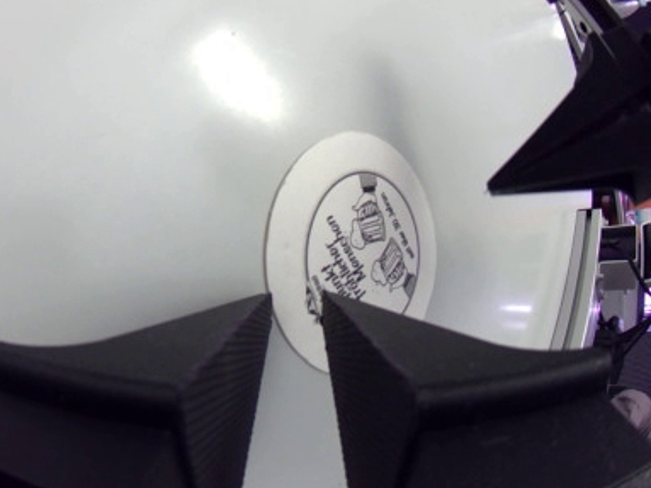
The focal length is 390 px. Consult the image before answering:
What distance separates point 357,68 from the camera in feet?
0.53

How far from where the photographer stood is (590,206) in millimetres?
563

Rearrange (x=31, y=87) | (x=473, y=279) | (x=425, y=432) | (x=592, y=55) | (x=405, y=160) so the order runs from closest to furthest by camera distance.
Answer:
(x=425, y=432) < (x=31, y=87) < (x=592, y=55) < (x=405, y=160) < (x=473, y=279)

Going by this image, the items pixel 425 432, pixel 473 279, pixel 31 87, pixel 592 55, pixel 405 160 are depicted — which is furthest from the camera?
pixel 473 279

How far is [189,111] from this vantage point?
0.11m

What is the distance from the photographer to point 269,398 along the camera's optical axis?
0.423 feet

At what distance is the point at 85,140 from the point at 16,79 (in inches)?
1.12

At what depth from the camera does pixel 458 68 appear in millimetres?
228

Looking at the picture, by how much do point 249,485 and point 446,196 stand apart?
171 millimetres

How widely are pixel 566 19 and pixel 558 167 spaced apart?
97.7cm

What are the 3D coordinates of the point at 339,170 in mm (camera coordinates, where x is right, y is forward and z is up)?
(6, 151, 29)

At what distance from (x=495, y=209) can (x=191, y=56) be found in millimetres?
222

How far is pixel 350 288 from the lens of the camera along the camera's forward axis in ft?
0.51

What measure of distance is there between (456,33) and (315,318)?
220 millimetres

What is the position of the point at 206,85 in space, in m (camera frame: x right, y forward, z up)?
(-0.038, 0.113, 0.051)

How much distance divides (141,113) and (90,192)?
2.8 cm

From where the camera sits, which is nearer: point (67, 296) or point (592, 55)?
point (67, 296)

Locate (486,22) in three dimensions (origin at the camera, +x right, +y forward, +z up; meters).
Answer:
(0.149, 0.280, 0.189)

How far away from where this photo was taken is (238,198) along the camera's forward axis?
4.79 inches

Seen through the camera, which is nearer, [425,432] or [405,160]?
[425,432]

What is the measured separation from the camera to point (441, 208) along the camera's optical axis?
0.20 meters

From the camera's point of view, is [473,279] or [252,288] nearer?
[252,288]

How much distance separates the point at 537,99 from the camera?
1.192ft
